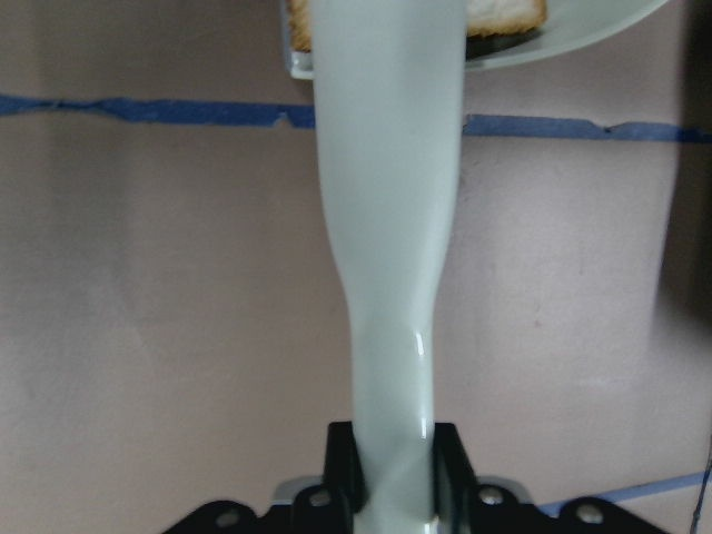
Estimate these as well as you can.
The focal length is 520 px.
Of pixel 144,385 and pixel 405,293, which has the smaller depth? Answer in a sentence. -> Checking pixel 144,385 against pixel 405,293, the one with less depth is pixel 405,293.
